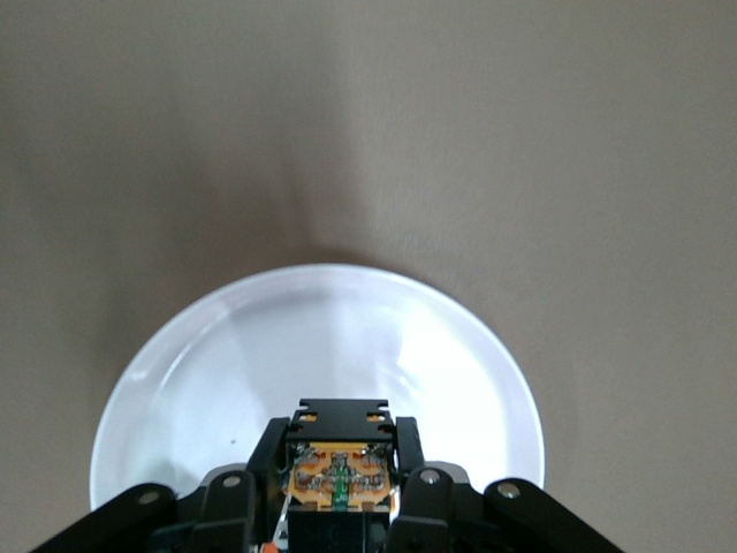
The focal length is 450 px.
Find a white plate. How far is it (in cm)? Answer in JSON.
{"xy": [280, 336], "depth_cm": 18.5}
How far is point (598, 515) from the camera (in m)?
0.218
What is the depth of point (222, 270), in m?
0.184
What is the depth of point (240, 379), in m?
0.186
